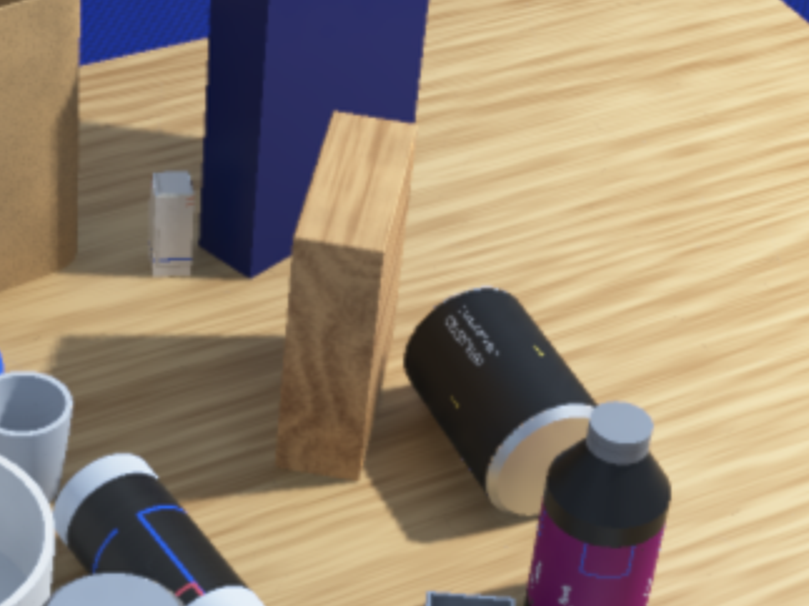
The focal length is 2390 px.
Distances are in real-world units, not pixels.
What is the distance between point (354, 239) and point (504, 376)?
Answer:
12 cm
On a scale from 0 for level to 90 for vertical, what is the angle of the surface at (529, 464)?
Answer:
90°
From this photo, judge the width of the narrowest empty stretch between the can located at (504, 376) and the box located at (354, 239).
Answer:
1 cm
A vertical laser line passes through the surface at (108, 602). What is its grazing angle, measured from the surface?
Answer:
90°
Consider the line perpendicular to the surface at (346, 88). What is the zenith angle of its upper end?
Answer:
90°
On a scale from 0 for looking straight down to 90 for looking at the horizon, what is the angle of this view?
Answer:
52°
